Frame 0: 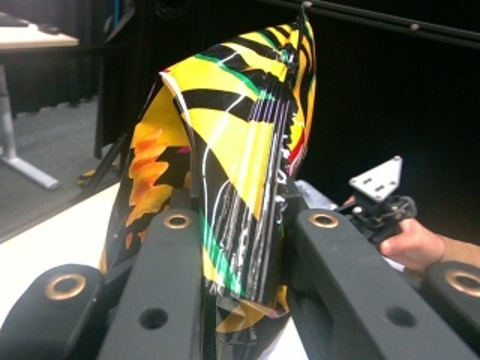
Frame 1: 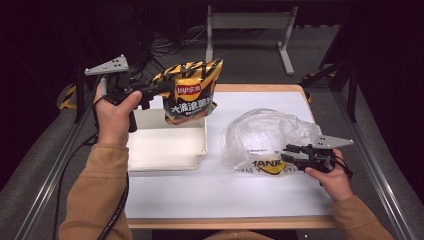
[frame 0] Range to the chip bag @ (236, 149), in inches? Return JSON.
{"estimate_in": 3.6}
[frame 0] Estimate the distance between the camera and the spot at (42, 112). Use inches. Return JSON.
{"estimate_in": 90.5}
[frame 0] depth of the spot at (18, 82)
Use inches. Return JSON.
{"estimate_in": 79.1}
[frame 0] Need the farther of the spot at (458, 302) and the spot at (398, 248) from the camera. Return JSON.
{"estimate": "spot at (398, 248)"}
